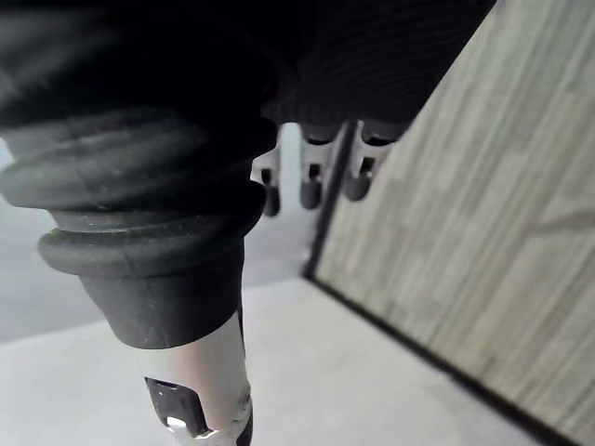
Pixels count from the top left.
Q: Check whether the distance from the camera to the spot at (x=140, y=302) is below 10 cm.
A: Yes.
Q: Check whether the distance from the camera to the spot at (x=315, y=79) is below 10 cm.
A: Yes.
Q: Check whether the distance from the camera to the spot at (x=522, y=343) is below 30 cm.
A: No.
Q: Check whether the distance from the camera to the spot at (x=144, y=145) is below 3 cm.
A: No.
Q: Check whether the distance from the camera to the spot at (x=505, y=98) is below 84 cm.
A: Yes.
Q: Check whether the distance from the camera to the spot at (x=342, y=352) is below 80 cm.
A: Yes.
